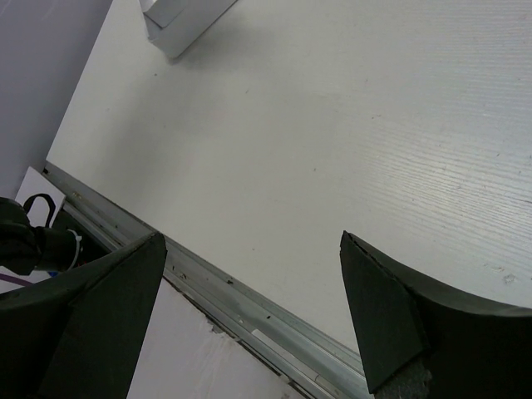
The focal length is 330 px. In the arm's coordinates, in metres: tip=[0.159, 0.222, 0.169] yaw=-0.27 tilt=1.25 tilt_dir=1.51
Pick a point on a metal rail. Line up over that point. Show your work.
Metal rail: pixel (249, 307)
Spot straight below the gripper: (358, 271)
Error right in the image ≈ -0.115 m
Error up in the image ≈ -0.031 m
Image right, in the arm's axes = (cos(yaw), sin(yaw)) = (cos(-0.27), sin(-0.27)) = (0.964, -0.267)
Image up, in the arm's axes = (-sin(yaw), cos(yaw)) = (0.267, 0.964)
Move = error right * image right + error up * image up = -0.115 * (0.964, -0.267) + (-0.031) * (0.267, 0.964) = (-0.119, 0.001) m
New position = tip + move = (0.159, 0.222) + (-0.119, 0.001) = (0.040, 0.223) m
Distance to move = sqrt((-0.119)^2 + 0.001^2) = 0.119 m
Lined up before moving (within 0.02 m)? 0.119 >= 0.02, so no
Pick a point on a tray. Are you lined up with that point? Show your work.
Tray: pixel (183, 21)
Spot straight below the gripper: (358, 271)
Error right in the image ≈ -0.201 m
Error up in the image ≈ 0.344 m
Image right, in the arm's axes = (cos(yaw), sin(yaw)) = (cos(-0.27), sin(-0.27)) = (0.964, -0.267)
Image up, in the arm's axes = (-sin(yaw), cos(yaw)) = (0.267, 0.964)
Move = error right * image right + error up * image up = -0.201 * (0.964, -0.267) + 0.344 * (0.267, 0.964) = (-0.102, 0.385) m
New position = tip + move = (0.159, 0.222) + (-0.102, 0.385) = (0.057, 0.607) m
Distance to move = sqrt((-0.102)^2 + 0.385^2) = 0.398 m
Lined up (within 0.02 m)? 0.398 >= 0.02, so no
